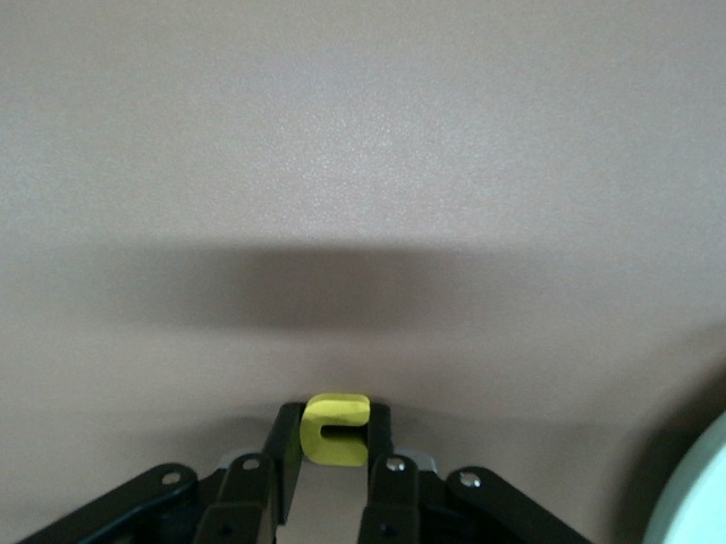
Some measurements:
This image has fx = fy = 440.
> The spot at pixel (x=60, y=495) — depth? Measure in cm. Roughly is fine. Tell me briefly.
Somewhere near 16 cm.
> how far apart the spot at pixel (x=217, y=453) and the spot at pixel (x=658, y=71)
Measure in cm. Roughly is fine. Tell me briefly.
Roughly 20 cm in a straight line.
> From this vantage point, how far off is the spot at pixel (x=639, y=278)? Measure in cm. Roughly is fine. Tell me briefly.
The spot at pixel (x=639, y=278) sits about 15 cm away.
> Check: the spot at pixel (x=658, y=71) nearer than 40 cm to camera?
yes
